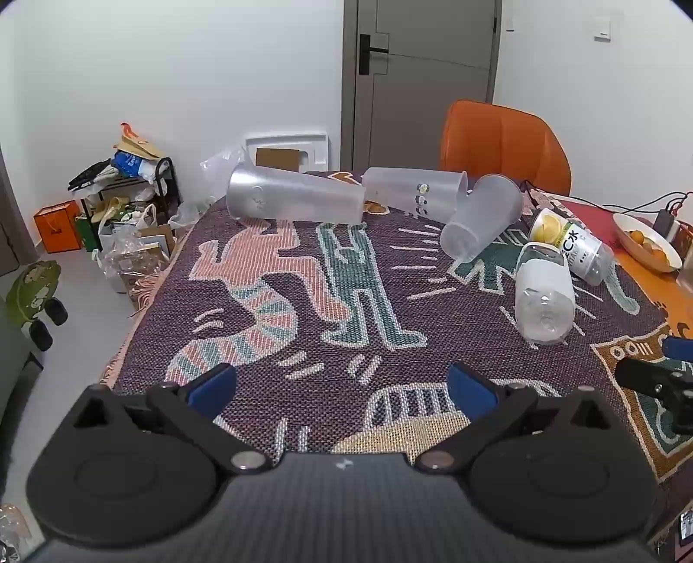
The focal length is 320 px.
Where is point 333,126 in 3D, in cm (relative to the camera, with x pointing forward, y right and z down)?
(157.2, -5.5, -86.8)

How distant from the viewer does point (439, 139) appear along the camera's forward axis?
1612 mm

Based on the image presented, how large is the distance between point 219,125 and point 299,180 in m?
1.444

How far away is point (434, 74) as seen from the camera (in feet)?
4.531

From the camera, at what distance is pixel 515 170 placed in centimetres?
82.1

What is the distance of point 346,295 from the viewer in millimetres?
323

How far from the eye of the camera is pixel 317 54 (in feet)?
4.279

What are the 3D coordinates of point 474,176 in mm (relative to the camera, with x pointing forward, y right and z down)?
(786, 354, -306)

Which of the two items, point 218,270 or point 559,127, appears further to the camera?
point 559,127

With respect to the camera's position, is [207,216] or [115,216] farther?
[115,216]

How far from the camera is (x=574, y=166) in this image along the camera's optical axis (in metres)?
0.967

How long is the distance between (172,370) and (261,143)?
5.223 ft

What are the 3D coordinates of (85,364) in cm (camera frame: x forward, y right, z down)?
(102.6, -110.7, 32.3)

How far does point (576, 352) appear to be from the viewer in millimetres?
263

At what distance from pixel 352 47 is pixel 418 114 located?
0.505 m

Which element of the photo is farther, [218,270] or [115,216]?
[115,216]

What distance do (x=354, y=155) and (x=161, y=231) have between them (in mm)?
1066

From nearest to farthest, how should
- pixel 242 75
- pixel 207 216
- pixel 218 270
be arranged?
pixel 218 270 → pixel 207 216 → pixel 242 75

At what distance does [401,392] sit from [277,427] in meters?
0.097

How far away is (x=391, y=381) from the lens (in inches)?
9.64

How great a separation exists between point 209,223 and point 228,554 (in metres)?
0.457

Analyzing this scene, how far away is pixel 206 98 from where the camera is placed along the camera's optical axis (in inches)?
54.25

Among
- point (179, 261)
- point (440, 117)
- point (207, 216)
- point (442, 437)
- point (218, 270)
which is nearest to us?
point (442, 437)
